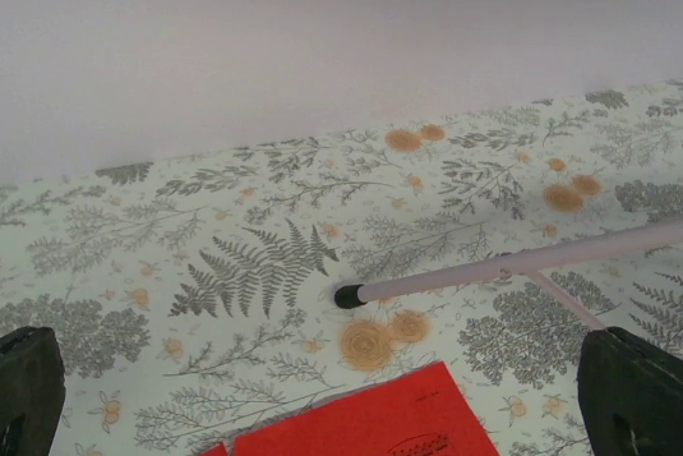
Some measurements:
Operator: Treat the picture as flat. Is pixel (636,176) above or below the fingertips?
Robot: Pixel (636,176) appears above the fingertips in the picture.
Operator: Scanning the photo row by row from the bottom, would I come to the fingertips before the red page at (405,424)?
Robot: No.
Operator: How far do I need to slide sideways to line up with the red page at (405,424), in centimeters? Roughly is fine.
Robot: Best guess: 6 cm to the right.
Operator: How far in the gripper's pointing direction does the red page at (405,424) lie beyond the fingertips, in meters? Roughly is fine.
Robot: Looks like 0.21 m.
